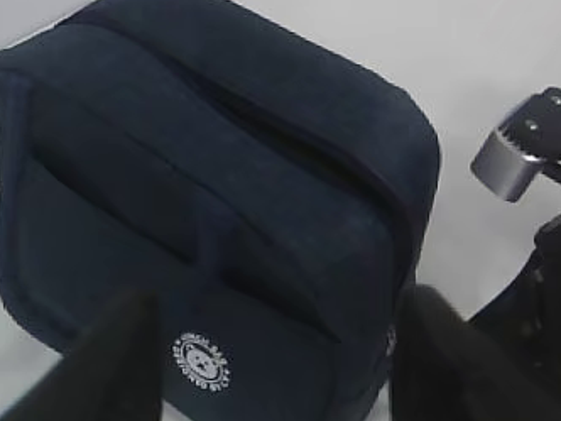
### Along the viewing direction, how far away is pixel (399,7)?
69.3 centimeters

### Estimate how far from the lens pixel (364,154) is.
33.9 centimeters

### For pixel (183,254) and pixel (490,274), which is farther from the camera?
pixel (490,274)

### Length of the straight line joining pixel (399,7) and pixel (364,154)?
38.9 centimeters

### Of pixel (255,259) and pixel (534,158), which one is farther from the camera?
pixel (534,158)

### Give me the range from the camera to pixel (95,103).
33.7 centimeters

